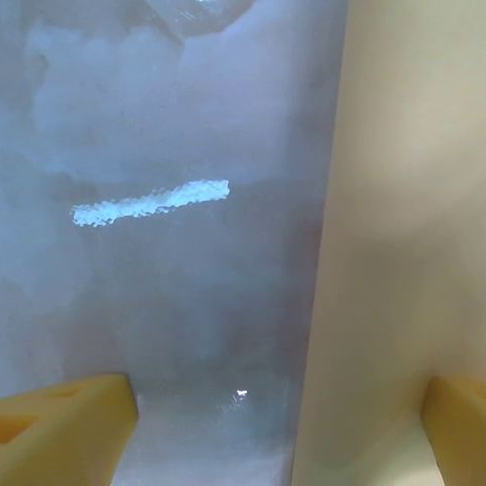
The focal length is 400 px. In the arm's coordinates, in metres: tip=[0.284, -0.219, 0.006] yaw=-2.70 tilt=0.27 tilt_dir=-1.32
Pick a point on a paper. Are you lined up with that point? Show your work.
Paper: pixel (464, 203)
Where the gripper would land: (278, 391)
Gap right in the picture ≈ 0.039 m
Gap up in the picture ≈ 0.045 m
Picture right, in the arm's axes = (cos(yaw), sin(yaw)) = (cos(-2.70), sin(-2.70)) = (-0.904, -0.427)
Picture up, in the arm's axes = (-sin(yaw), cos(yaw)) = (0.427, -0.904)
Move = gap right × picture right + gap up × picture up = 0.039 × (-0.904, -0.427) + 0.045 × (0.427, -0.904) = (-0.016, -0.057) m
Target = tip + move = (0.284, -0.219) + (-0.016, -0.057) = (0.268, -0.276) m
Distance to move = √((-0.016)² + (-0.057)²) = 0.059 m
Lined up (within 0.02 m)? 0.059 ≥ 0.02, so no
